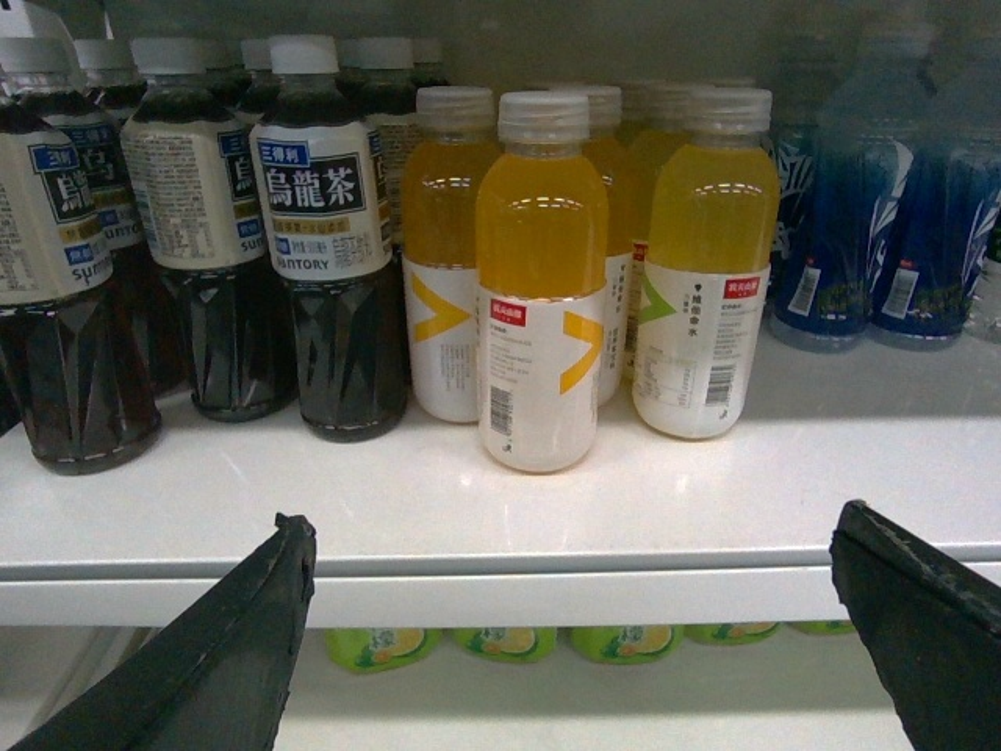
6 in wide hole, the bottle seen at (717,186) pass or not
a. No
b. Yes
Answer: b.
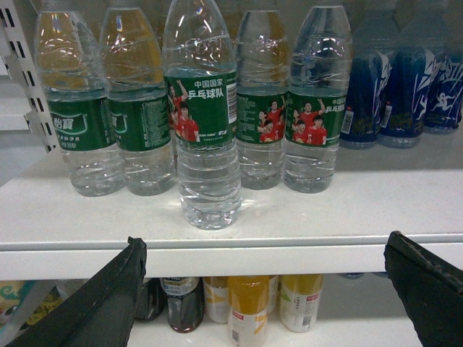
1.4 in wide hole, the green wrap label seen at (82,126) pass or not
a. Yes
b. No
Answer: b.
